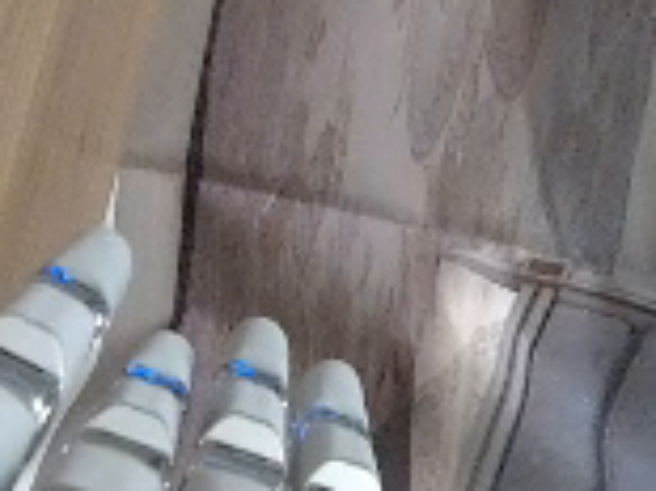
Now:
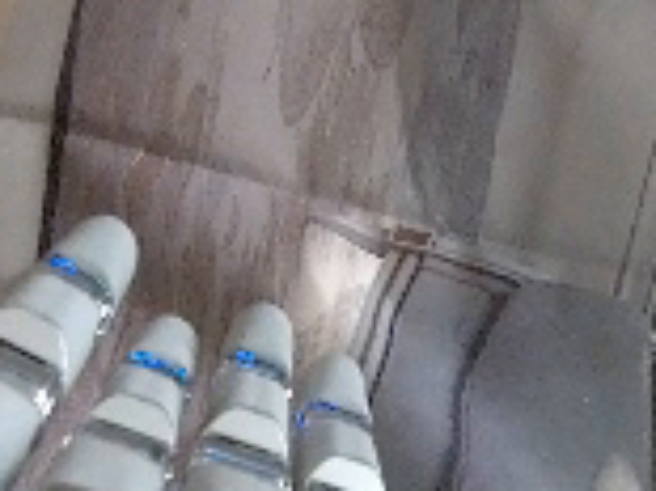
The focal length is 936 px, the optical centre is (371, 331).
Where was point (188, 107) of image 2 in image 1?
[317, 149]
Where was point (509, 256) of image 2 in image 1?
[650, 285]
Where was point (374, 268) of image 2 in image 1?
[508, 303]
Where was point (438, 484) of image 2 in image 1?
out of view
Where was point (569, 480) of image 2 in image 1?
out of view
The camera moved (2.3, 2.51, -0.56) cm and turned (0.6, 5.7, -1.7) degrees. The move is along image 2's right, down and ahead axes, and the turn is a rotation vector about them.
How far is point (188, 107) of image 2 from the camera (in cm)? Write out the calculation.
Same point in image 1: (317, 149)
Lens distortion: small, but non-square pixels can throw off triangulation
Estimated depth ~ 51.9 cm
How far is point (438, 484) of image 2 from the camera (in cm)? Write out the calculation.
Same point in image 1: out of view, so can't triangulate
Estimated depth ~ 49.5 cm
